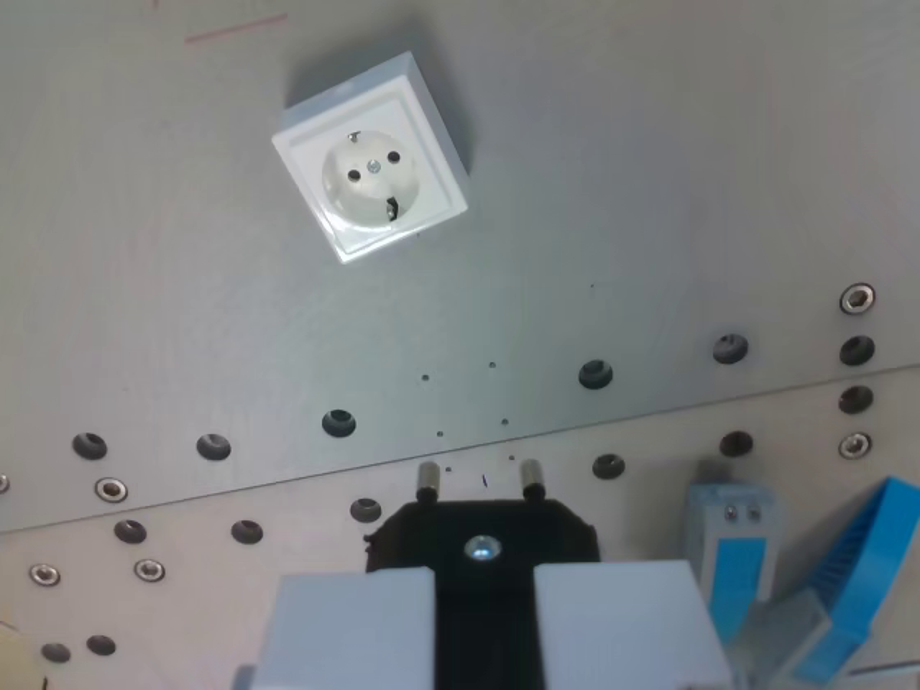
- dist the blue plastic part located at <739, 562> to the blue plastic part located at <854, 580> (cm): 8.0
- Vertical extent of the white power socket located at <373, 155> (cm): 5.2
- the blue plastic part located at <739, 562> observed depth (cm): 46.9
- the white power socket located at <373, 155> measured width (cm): 6.7
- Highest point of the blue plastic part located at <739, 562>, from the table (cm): 4.2
